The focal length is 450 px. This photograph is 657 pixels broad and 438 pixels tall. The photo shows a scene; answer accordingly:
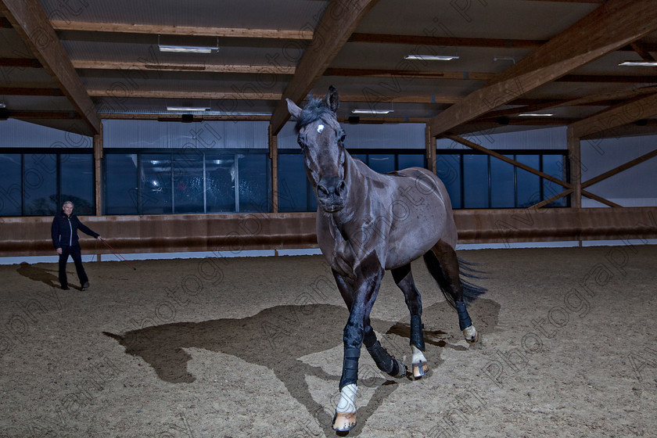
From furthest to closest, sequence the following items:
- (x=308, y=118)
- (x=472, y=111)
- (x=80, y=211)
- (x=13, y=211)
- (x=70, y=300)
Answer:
(x=80, y=211) → (x=13, y=211) → (x=472, y=111) → (x=70, y=300) → (x=308, y=118)

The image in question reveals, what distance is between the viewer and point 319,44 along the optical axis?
344 inches

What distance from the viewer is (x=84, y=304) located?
670 centimetres

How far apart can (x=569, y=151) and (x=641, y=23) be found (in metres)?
11.1

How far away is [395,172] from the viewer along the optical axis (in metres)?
4.41

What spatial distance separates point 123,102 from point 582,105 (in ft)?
50.0

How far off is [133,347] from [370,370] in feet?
7.86

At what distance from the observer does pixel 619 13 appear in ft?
24.7

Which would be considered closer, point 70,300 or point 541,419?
point 541,419

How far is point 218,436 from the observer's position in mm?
2602

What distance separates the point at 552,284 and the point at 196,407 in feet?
22.4

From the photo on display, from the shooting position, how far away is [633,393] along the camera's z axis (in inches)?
122

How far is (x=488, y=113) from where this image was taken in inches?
580

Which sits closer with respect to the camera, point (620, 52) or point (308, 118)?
point (308, 118)

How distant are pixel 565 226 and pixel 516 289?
8.77m

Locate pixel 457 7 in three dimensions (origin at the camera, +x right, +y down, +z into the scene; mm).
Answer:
(2412, -3942, 8312)

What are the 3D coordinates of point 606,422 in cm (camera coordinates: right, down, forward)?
(166, 122, 267)

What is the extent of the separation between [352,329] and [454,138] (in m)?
15.3

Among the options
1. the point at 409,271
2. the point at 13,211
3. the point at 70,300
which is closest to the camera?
the point at 409,271

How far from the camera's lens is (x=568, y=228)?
48.3 feet

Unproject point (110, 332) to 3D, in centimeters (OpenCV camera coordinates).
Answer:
(-245, 128, 502)

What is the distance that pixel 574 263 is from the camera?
35.2 feet
